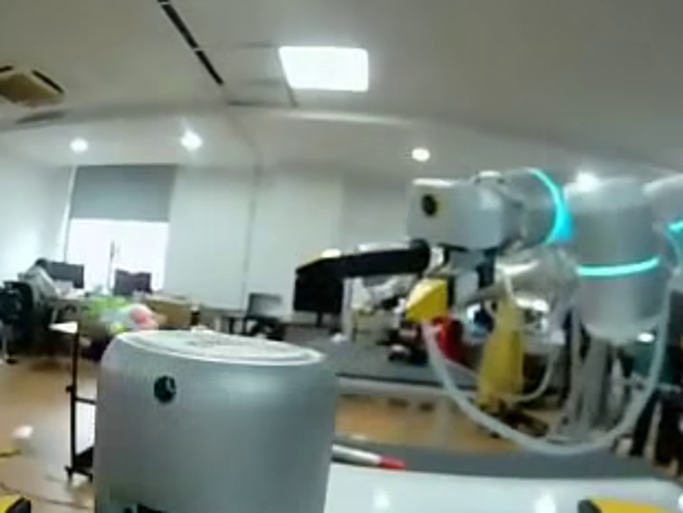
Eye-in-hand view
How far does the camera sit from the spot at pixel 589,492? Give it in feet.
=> approx. 1.6 ft
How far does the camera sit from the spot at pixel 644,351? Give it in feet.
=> approx. 6.9 ft
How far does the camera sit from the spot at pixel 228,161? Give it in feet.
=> approx. 16.6 ft
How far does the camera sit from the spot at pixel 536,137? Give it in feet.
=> approx. 13.1 ft
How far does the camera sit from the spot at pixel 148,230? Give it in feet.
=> approx. 16.4 ft
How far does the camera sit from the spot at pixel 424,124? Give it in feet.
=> approx. 13.0 ft
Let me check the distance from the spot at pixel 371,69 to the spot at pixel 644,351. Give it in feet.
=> approx. 8.4 ft
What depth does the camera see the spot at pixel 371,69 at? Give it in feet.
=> approx. 10.5 ft
